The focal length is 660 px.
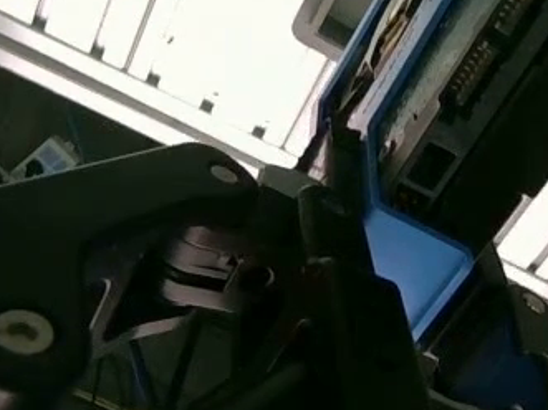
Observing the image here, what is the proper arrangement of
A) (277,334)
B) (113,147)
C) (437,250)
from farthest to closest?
(113,147)
(437,250)
(277,334)

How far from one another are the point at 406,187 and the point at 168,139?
38.3 cm

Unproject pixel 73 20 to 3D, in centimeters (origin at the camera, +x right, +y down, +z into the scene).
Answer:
(-13.0, -12.1, 45.4)

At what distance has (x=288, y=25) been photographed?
44.1 centimetres

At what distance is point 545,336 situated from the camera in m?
0.110

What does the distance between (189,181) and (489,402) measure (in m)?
0.061

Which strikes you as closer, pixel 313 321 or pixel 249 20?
pixel 313 321

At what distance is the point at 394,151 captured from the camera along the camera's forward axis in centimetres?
12.5

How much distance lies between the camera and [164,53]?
0.462 meters

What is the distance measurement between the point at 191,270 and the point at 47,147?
138.6cm

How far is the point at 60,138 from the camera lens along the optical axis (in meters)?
1.402

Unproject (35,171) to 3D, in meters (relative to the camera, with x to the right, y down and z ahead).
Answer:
(-0.491, -0.069, 1.439)

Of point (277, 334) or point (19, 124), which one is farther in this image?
point (19, 124)

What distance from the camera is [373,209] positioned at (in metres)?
0.114

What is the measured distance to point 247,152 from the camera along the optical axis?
0.482 meters

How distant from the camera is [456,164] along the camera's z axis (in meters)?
0.112

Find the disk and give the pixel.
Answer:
(399, 14)
